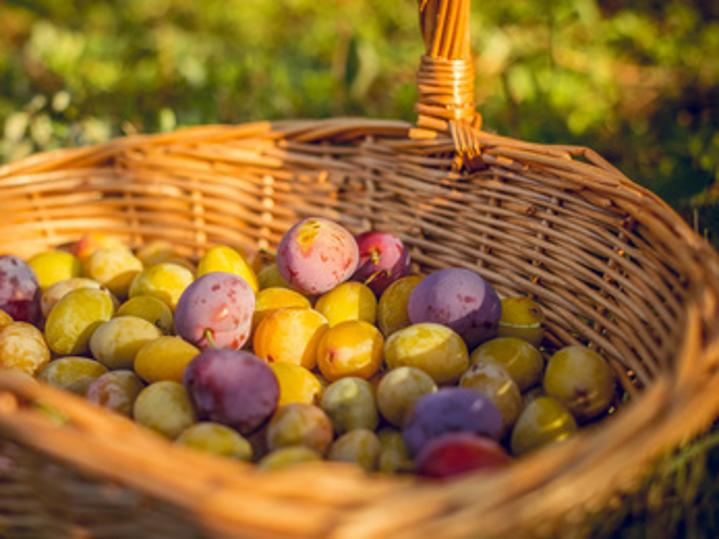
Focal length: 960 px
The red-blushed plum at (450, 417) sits 16.6 inches from the camera.
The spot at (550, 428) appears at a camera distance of 17.3 inches.
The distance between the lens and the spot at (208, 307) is 19.8 inches.
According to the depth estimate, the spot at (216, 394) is 17.5 inches from the camera.
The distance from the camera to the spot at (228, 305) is 19.9 inches.
